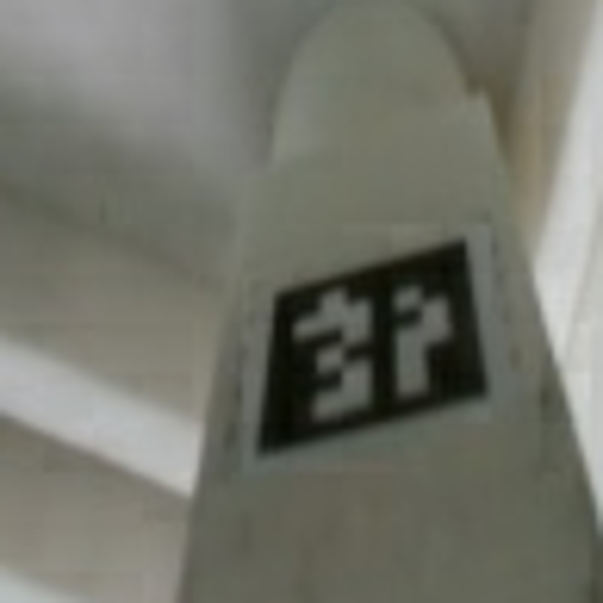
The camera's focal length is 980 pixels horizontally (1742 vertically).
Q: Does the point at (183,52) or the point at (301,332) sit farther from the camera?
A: My answer is the point at (183,52).
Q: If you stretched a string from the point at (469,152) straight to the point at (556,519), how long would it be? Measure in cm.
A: Best guess: 4.7 cm.
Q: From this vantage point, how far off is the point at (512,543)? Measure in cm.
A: Roughly 6.7 cm from the viewpoint.
